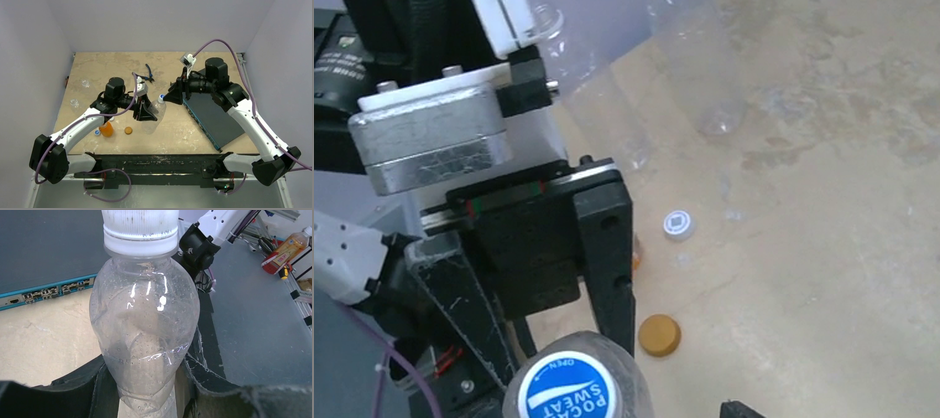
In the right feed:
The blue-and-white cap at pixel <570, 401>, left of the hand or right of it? Left.
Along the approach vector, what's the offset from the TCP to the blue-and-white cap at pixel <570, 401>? 0.8 cm.
